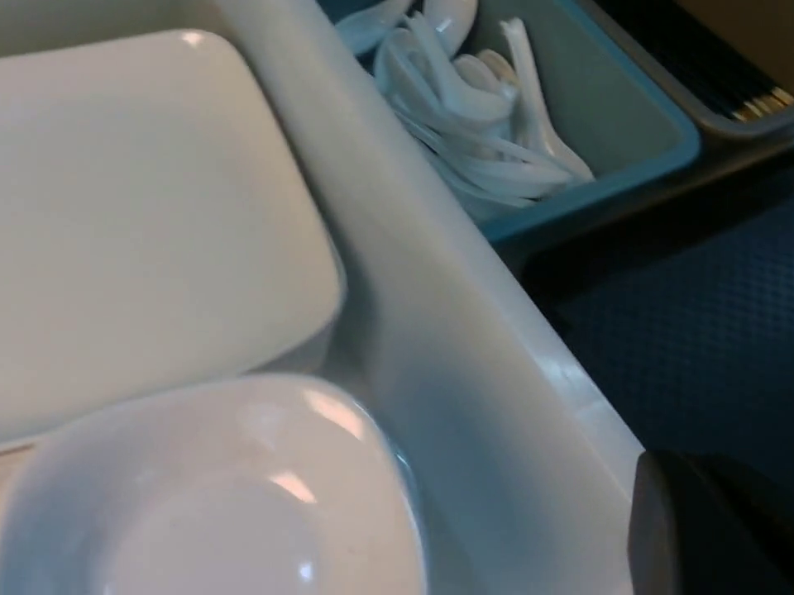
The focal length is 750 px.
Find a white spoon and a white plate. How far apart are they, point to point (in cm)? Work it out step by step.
White spoon: pixel (361, 30), depth ~ 57.7 cm
White plate: pixel (218, 488), depth ~ 25.8 cm
Gap in the image plane ~ 27.8 cm
Depth gap = 57.7 - 25.8 = 31.9 cm
Distance = sqrt(gap in the image plane**2 + depth gap**2) = sqrt(27.8**2 + 31.9**2) = 42.3 cm
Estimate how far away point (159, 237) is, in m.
0.375
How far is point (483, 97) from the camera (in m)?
0.526
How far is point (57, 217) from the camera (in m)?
0.373
